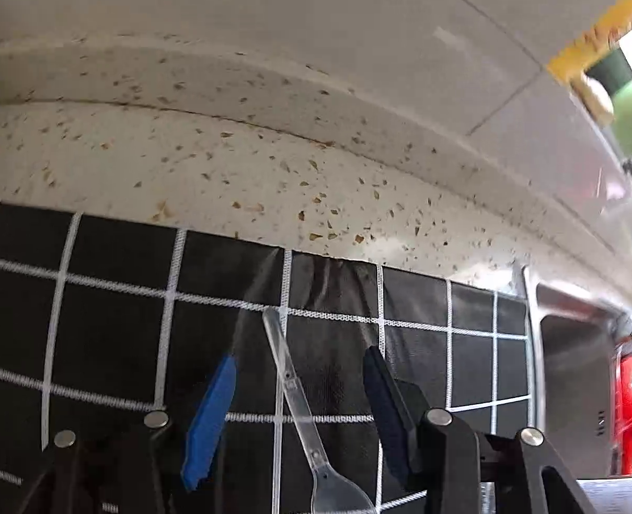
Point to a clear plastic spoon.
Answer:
(312, 437)

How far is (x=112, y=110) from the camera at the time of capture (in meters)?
0.151

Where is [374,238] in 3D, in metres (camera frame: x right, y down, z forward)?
(0.034, -0.011, 0.188)

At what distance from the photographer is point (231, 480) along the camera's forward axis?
0.104 metres

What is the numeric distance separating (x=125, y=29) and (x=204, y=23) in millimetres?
45

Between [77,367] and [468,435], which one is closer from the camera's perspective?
[468,435]

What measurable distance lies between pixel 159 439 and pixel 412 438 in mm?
63

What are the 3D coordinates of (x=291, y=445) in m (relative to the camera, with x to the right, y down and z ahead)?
(-0.010, 0.080, 0.119)

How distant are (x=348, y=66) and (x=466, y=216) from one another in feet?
0.494

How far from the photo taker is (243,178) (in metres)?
0.168

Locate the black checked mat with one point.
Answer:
(107, 317)

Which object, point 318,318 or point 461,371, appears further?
point 461,371

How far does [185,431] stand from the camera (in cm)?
6.8

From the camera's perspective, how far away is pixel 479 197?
24.6 cm

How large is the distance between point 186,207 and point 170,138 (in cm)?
4.8

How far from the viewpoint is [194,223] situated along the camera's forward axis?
14.8cm

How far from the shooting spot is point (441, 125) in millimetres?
192

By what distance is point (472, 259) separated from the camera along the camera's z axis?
222mm
